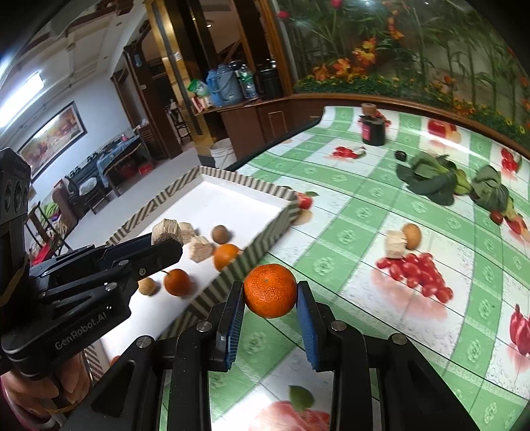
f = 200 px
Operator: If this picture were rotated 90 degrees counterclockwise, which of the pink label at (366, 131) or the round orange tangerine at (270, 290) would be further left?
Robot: The pink label.
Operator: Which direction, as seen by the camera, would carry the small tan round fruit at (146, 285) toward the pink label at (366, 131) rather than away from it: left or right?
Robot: Right.
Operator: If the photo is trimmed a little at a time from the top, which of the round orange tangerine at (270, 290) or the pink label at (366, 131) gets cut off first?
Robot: The pink label.
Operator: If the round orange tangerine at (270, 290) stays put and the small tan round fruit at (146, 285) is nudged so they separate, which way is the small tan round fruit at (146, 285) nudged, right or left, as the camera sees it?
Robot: Left.
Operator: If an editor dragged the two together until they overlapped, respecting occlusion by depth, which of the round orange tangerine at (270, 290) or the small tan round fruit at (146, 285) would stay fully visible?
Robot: The round orange tangerine.
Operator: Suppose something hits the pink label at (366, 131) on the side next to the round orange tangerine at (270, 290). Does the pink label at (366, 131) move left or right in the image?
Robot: Right.
